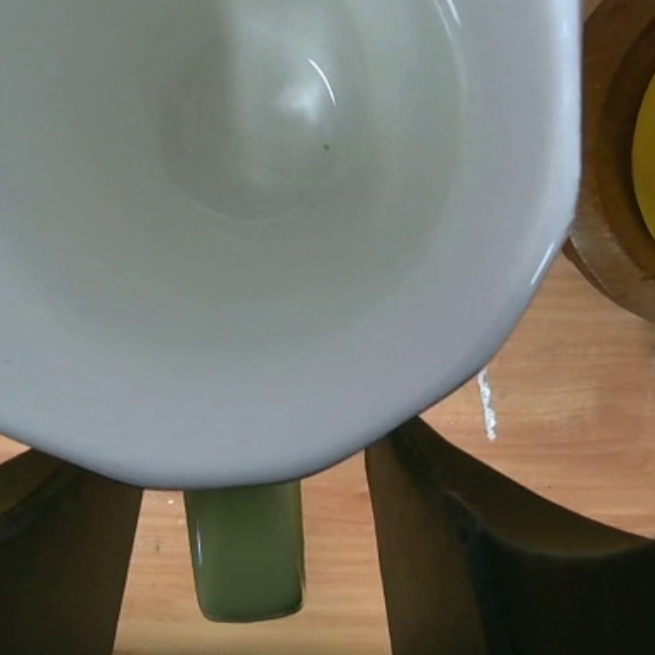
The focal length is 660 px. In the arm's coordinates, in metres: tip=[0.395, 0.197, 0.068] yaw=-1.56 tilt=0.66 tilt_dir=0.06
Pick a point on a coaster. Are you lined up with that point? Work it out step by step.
Coaster: pixel (632, 33)
Spot straight below the gripper: (269, 348)
Error right in the picture ~ 0.091 m
Error up in the picture ~ 0.086 m
Picture right, in the arm's axes = (cos(yaw), sin(yaw)) = (cos(-1.56), sin(-1.56)) = (0.011, -1.000)
Picture up, in the arm's axes = (-sin(yaw), cos(yaw)) = (1.000, 0.011)
Move = error right * picture right + error up * picture up = 0.091 * (0.011, -1.000) + 0.086 * (1.000, 0.011) = (0.087, -0.090) m
Goal = tip + move = (0.395, 0.197) + (0.087, -0.090) = (0.482, 0.107) m
Length of the move = sqrt(0.087**2 + (-0.090)**2) = 0.125 m
Lined up (within 0.02 m)? 0.125 >= 0.02, so no
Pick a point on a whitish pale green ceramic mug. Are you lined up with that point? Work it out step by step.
Whitish pale green ceramic mug: pixel (185, 194)
Spot straight below the gripper: (269, 348)
Error right in the picture ~ -0.008 m
Error up in the picture ~ 0.048 m
Picture right, in the arm's axes = (cos(yaw), sin(yaw)) = (cos(-1.56), sin(-1.56)) = (0.011, -1.000)
Picture up, in the arm's axes = (-sin(yaw), cos(yaw)) = (1.000, 0.011)
Move = error right * picture right + error up * picture up = -0.008 * (0.011, -1.000) + 0.048 * (1.000, 0.011) = (0.048, 0.009) m
Goal = tip + move = (0.395, 0.197) + (0.048, 0.009) = (0.443, 0.206) m
Length of the move = sqrt(0.048**2 + 0.009**2) = 0.049 m
Lined up (within 0.02 m)? 0.049 >= 0.02, so no
